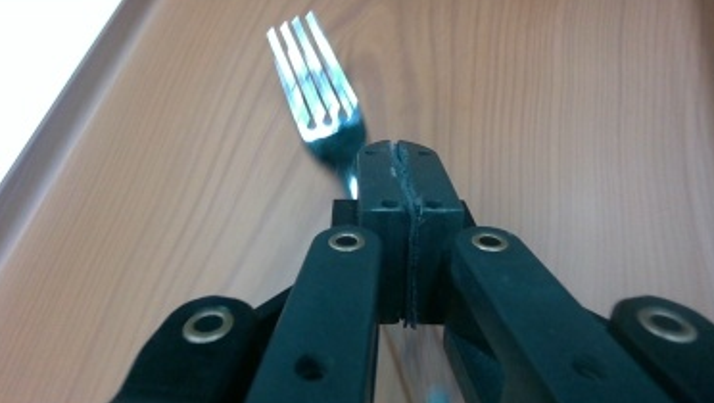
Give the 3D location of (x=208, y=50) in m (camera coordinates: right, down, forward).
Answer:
(-0.072, -0.073, 0.202)

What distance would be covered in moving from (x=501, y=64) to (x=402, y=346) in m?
0.109

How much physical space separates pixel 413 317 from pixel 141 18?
0.226 m

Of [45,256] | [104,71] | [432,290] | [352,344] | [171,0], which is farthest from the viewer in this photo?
[171,0]

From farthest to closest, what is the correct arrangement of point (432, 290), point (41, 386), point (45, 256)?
point (45, 256) → point (41, 386) → point (432, 290)

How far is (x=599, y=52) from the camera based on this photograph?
14.8cm

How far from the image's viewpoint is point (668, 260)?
0.113 m

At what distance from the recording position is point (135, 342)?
0.142 m

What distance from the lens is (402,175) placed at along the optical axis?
9.1 centimetres

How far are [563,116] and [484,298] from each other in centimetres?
10.3

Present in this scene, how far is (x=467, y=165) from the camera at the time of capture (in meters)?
0.140

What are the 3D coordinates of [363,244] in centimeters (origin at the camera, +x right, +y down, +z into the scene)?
(0.1, 0.7, 7.1)

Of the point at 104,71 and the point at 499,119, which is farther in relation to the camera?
the point at 104,71

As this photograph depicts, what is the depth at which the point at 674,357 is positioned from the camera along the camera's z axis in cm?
5.1

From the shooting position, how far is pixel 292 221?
147 mm

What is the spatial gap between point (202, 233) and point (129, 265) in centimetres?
3.0

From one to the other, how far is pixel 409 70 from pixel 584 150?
0.235 feet

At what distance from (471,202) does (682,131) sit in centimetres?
7.0

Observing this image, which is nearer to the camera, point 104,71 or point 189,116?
point 189,116

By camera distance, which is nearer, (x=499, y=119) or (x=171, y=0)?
(x=499, y=119)

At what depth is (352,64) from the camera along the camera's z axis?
17.4cm

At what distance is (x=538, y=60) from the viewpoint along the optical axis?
15.3 centimetres

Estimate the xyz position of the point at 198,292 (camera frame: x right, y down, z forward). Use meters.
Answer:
(-0.054, 0.031, 0.144)
